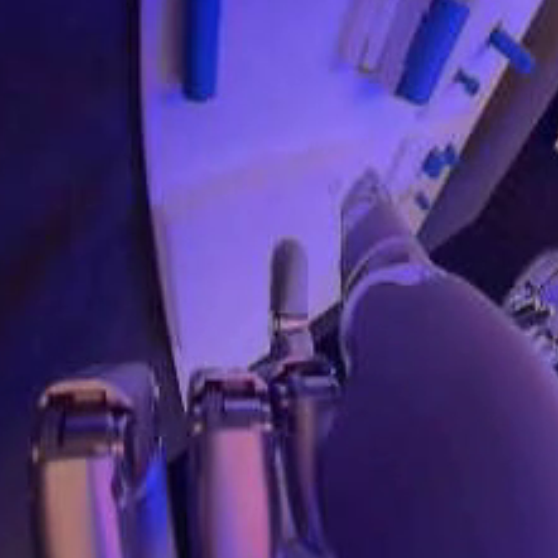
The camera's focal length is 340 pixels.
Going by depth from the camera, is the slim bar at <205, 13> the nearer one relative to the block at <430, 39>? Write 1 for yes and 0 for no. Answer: 1
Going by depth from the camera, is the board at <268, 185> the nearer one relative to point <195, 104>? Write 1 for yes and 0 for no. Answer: 0
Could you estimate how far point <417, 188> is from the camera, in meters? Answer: 0.359 m
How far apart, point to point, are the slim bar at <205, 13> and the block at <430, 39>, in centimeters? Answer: 13.3 cm
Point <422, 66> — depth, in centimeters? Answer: 18.0 cm
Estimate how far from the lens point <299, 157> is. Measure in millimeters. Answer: 212 mm
